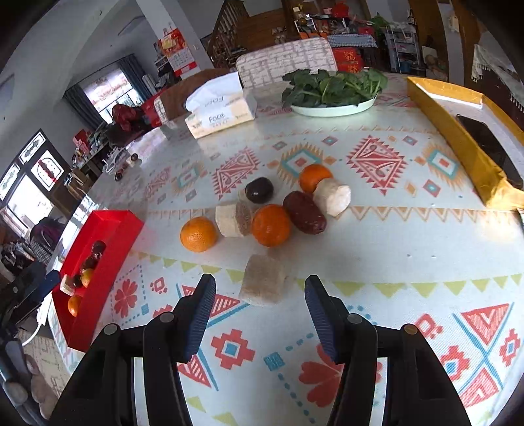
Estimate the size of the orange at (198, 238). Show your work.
Actual span ≈ 3.3 cm
Endpoints: (192, 219), (203, 251)
Apparent span = √((203 − 192)² + (251 − 219)²) = 34 px
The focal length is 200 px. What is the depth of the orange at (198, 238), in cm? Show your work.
Depth = focal length × actual span / apparent span = 200 × 3.3 / 34 = 19.4 cm
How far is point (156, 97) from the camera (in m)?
2.105
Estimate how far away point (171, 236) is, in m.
0.236
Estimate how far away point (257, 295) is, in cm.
12.8
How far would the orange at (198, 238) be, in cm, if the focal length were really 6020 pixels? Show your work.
Depth = focal length × actual span / apparent span = 6020 × 3.3 / 34 = 584.3 cm
